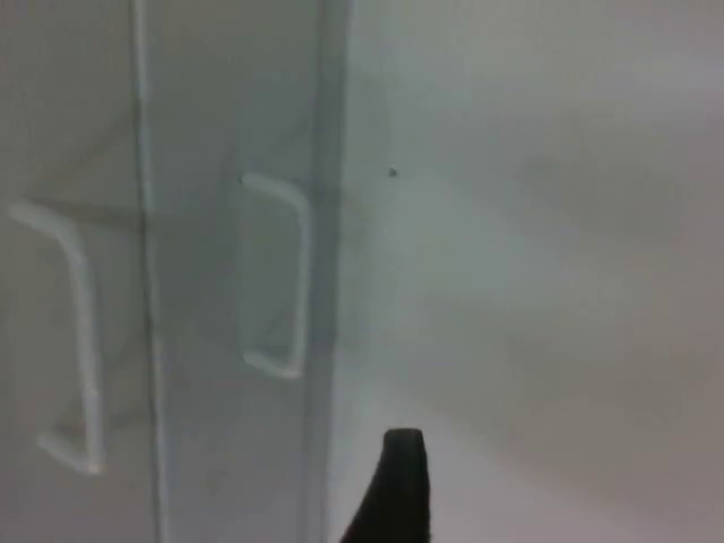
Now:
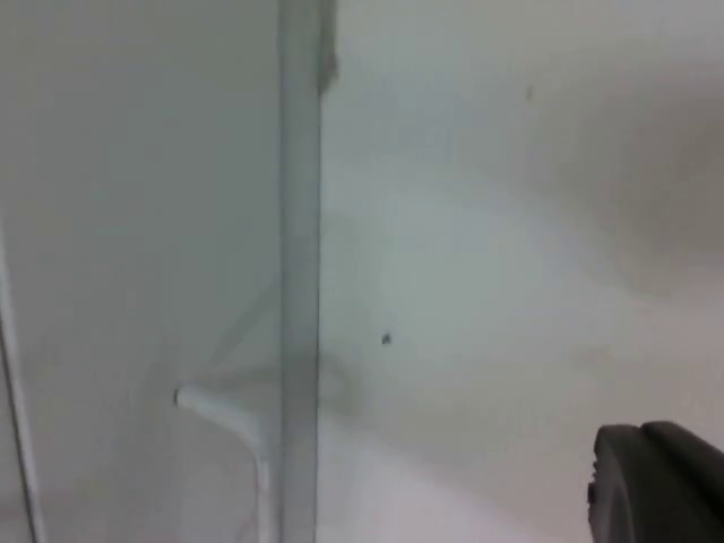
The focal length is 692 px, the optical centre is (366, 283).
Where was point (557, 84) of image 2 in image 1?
out of view
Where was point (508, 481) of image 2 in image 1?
[489, 272]
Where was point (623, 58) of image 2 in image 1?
out of view
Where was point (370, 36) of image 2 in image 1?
out of view
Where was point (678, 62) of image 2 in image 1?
out of view
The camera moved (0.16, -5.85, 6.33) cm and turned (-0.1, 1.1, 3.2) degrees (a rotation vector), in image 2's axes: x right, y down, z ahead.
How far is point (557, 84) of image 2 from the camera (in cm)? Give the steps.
Same point in image 1: out of view, so can't triangulate
Estimated depth ≈ 15.1 cm
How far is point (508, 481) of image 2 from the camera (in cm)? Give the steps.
Same point in image 1: (489, 272)
Lens distortion: small
Corrected for the turn = (489, 272) rotated by (0.1, -1.1, -3.2) degrees = (475, 264)
Shift in y = 264 − 481 = -217 px
Pixels from centre = 264 − 283 = -19 px
Depth = (focal length × move down − pixels from centre × move ahead) / shift = (692 × (-5.85) − (-19) × 6.33) / (-217) = (-4048.2 − (-120.27)) / (-217) = -3927.93 / (-217) = 18.1 cm
